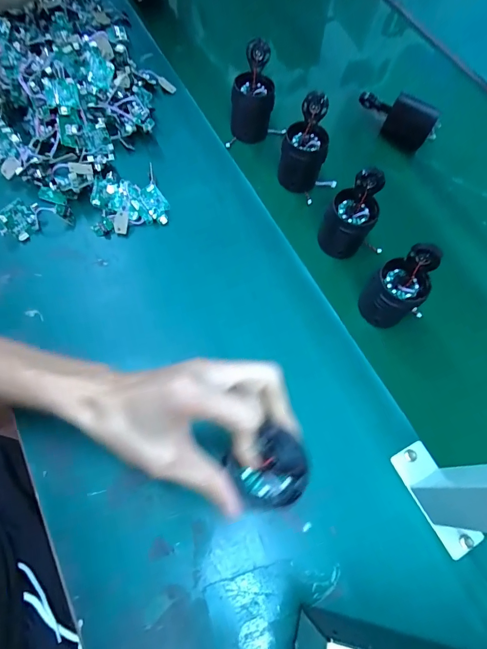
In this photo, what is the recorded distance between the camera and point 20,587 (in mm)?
392

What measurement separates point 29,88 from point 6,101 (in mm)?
64

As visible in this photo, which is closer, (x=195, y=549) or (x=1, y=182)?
(x=195, y=549)

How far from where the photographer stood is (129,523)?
0.321 metres

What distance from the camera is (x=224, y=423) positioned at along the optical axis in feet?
0.707

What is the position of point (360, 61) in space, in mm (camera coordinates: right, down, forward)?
(327, -737, 1042)

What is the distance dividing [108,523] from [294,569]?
16.8cm

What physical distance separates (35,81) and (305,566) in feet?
1.931

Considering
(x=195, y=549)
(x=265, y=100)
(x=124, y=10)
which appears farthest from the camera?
(x=124, y=10)

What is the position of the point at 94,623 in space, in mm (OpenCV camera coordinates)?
(-118, 237, 283)

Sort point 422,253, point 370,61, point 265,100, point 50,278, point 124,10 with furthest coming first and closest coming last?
point 370,61, point 124,10, point 265,100, point 50,278, point 422,253

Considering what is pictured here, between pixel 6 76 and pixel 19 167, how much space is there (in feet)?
0.379

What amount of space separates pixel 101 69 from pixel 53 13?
0.106 metres

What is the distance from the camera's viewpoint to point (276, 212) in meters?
0.527

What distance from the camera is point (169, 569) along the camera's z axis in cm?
30.7

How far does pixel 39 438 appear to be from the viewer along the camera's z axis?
327mm

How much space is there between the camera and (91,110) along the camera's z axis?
468 mm

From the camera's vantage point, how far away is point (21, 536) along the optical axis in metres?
0.407

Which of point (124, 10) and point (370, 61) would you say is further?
point (370, 61)

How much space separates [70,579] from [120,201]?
1.253ft

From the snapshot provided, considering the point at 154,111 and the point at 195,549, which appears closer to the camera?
the point at 195,549

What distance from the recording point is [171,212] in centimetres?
44.5

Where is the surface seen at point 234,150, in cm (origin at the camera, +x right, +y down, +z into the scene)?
(-1.3, -24.8, 52.8)
